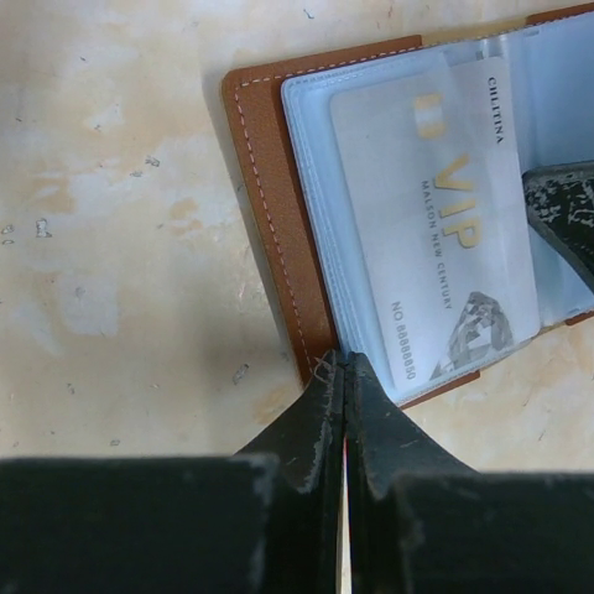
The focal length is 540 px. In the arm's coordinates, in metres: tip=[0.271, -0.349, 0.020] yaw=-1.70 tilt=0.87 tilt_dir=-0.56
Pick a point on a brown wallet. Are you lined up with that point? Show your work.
Brown wallet: at (250, 89)
Spot straight below the gripper: (333, 360)
Gap right in the picture: about -0.025 m
Gap up in the picture: about 0.071 m
Picture right, in the arm's axes = (cos(yaw), sin(yaw)) = (cos(-1.70), sin(-1.70)) = (-0.129, -0.992)
Picture up, in the arm's axes = (-sin(yaw), cos(yaw)) = (0.992, -0.129)
Move = gap right * picture right + gap up * picture up = -0.025 * (-0.129, -0.992) + 0.071 * (0.992, -0.129) = (0.074, 0.016) m
Goal = tip + move = (0.271, -0.349) + (0.074, 0.016) = (0.345, -0.333) m
Length of the move = sqrt(0.074^2 + 0.016^2) = 0.076 m
Lined up (within 0.02 m)? 0.076 >= 0.02, so no
